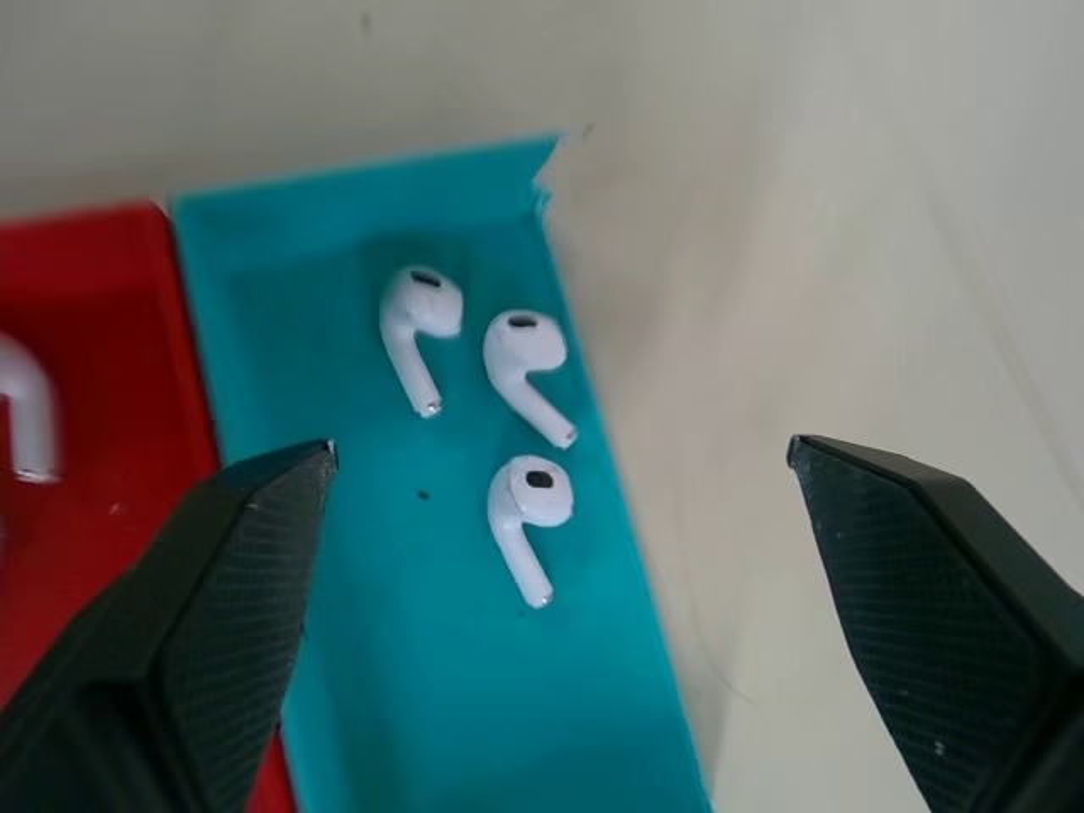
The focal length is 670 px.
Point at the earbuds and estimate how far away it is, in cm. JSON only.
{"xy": [510, 398], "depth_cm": 16.3}
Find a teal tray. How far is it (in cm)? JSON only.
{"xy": [442, 680], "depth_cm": 15.4}
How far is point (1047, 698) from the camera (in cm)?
5.7
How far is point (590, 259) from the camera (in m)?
0.183
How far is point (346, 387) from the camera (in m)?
0.161
